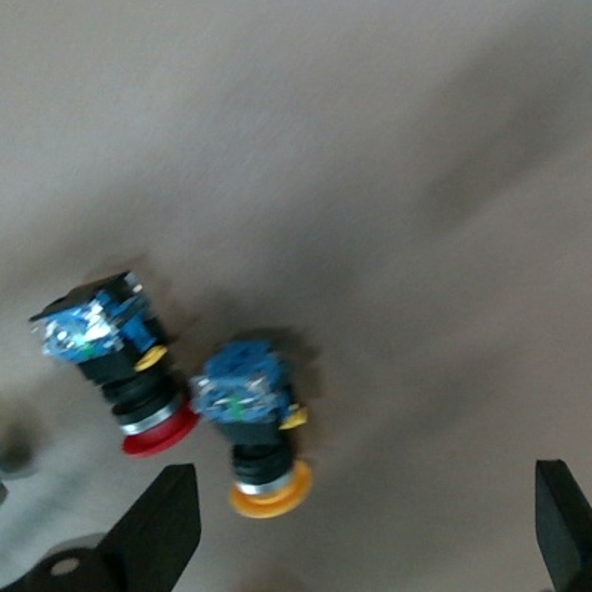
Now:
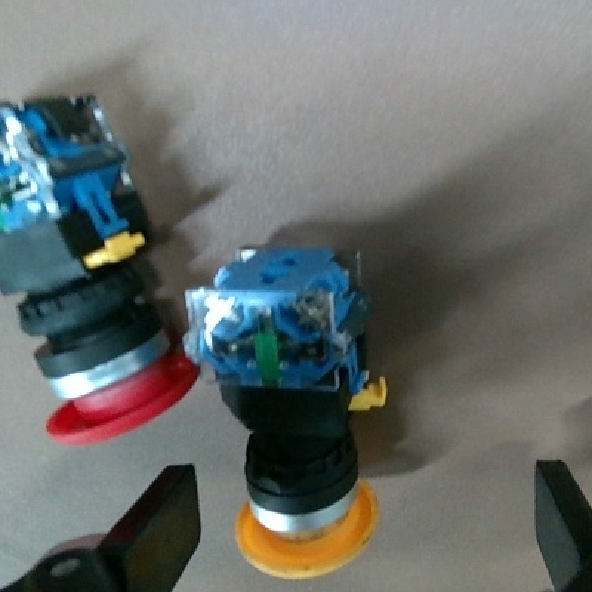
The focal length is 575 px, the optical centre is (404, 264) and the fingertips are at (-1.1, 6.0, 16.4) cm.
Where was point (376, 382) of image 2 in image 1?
[300, 411]
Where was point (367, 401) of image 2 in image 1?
[294, 423]
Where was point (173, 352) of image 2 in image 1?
[187, 404]
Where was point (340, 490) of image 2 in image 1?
[282, 471]
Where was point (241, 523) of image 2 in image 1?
[230, 491]
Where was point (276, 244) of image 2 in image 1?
[237, 339]
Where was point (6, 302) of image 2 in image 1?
[96, 388]
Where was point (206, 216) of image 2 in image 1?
[197, 328]
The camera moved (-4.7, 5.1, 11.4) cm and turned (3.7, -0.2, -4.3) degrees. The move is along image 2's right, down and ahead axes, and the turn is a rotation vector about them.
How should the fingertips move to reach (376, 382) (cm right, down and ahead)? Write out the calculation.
Match in image 1: (300, 411)
Lens distortion: small
Corrected for the turn = (300, 411) rotated by (-3.7, 0.2, 4.3) degrees = (288, 443)
Parallax in x = 288 - 376 = -88 px
Pixels from centre = 288 - 404 = -116 px
Depth = (focal length * move right - pixels from centre * move ahead) / parallax = (575 * (-4.7) - (-116) * 11.4) / (-88) = (-2702.5 - (-1322.4)) / (-88) = -1380.1 / (-88) = 15.7 cm
Right of the camera = (x - centre x) * depth / focal length = (376 - 404) * 15.7 / 575 = -0.8 cm
Down from the camera = (y - centre y) * depth / focal length = (382 - 264) * 15.7 / 575 = 3.2 cm
Offset = (right, down, depth) - fingertips = (-0.8, 3.2, 15.7) - (-1.1, 6.0, 16.4) = (0.3, -2.8, -0.7) cm
Would closing now pinch that exact spot? no
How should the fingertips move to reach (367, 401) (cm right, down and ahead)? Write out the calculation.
Match in image 1: (294, 423)
Lens distortion: small
Corrected for the turn = (294, 423) rotated by (-3.7, 0.2, 4.3) degrees = (281, 455)
Parallax in x = 281 - 367 = -86 px
Pixels from centre = 281 - 404 = -123 px
Depth = (focal length * move right - pixels from centre * move ahead) / parallax = (575 * (-4.7) - (-123) * 11.4) / (-86) = (-2702.5 - (-1402.2)) / (-86) = -1300.3 / (-86) = 15.1 cm
Right of the camera = (x - centre x) * depth / focal length = (367 - 404) * 15.1 / 575 = -1.0 cm
Down from the camera = (y - centre y) * depth / focal length = (401 - 264) * 15.1 / 575 = 3.6 cm
Offset = (right, down, depth) - fingertips = (-1.0, 3.6, 15.1) - (-1.1, 6.0, 16.4) = (0.1, -2.4, -1.3) cm
Would closing now pinch that exact spot? no
